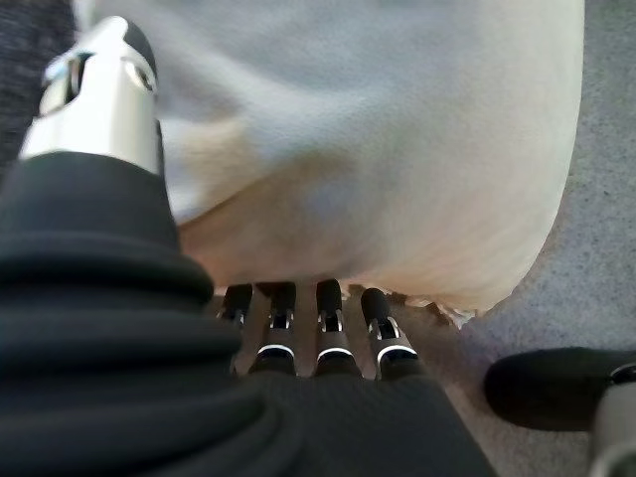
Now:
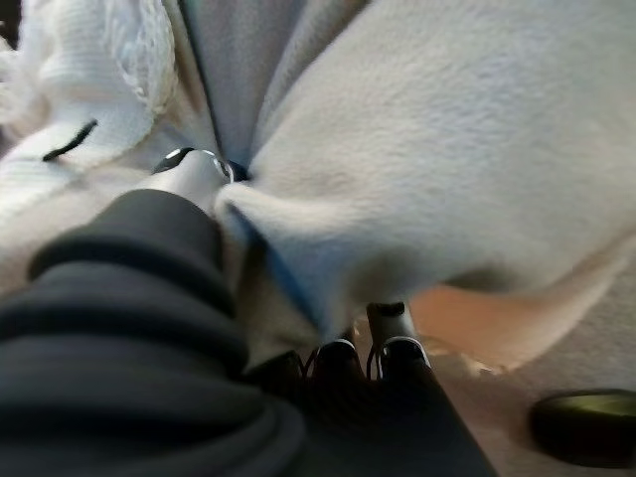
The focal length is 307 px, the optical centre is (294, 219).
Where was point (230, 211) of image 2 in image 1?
moved
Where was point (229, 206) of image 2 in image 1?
moved
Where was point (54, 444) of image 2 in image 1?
on the gripper
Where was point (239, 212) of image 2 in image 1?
moved
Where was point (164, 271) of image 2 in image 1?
on the gripper
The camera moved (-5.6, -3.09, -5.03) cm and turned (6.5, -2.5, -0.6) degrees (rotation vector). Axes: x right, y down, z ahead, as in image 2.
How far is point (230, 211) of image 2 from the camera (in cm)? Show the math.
In image 1: it moved, so can't triangulate
Depth by eye ≈ 7.0 cm
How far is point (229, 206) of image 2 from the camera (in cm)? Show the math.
In image 1: it moved, so can't triangulate
Depth by eye ≈ 7.0 cm
